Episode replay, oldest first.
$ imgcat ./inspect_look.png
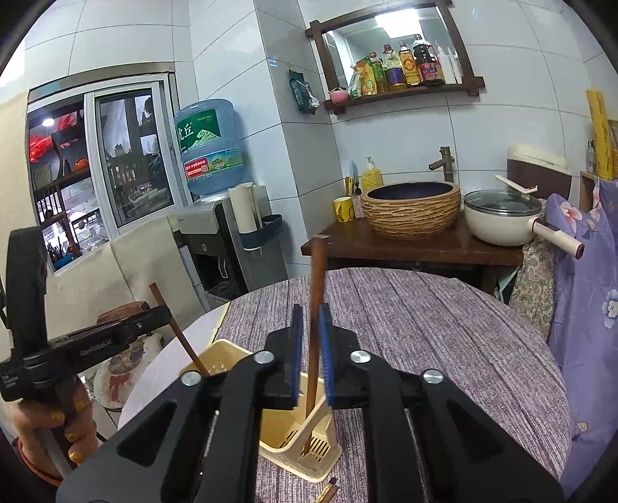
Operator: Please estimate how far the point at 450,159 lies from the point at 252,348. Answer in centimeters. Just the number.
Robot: 96.2
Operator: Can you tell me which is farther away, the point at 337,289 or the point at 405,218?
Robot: point at 405,218
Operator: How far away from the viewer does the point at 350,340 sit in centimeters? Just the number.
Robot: 8.7
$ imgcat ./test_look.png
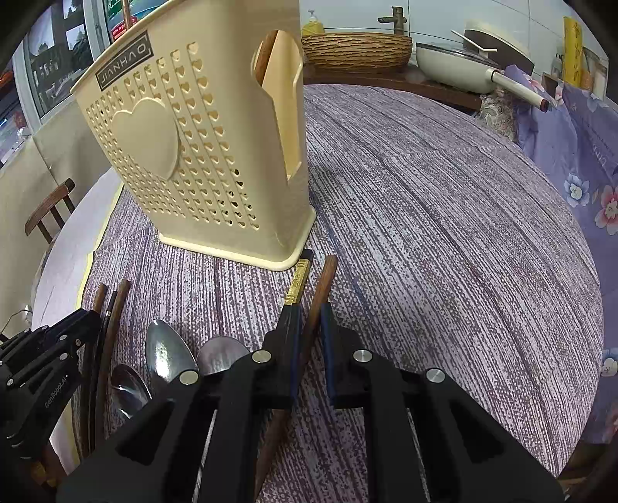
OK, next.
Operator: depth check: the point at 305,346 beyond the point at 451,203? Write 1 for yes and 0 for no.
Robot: 0
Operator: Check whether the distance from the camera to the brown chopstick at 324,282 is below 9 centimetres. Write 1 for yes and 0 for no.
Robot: 0
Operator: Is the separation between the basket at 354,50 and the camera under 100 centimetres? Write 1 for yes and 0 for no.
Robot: 1
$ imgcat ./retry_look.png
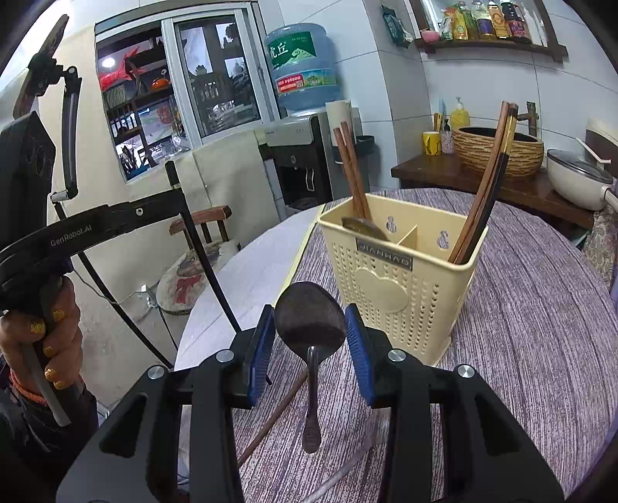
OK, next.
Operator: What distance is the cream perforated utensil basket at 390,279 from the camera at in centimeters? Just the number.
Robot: 18.1
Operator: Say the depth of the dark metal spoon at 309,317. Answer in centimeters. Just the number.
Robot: 10.9
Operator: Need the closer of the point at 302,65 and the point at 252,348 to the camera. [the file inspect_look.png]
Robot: point at 252,348
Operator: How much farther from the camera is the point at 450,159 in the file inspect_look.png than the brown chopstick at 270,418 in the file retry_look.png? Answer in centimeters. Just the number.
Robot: 59.4
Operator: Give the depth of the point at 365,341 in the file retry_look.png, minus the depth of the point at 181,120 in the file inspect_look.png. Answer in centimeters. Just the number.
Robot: -63.4
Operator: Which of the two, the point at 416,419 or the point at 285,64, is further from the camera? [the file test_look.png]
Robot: point at 285,64
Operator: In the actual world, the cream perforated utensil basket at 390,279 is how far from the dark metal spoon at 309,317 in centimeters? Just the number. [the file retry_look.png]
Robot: 9.7
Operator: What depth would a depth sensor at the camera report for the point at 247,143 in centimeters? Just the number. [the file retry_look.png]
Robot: 96.4
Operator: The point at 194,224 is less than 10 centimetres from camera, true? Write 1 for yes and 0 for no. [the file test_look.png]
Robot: 0
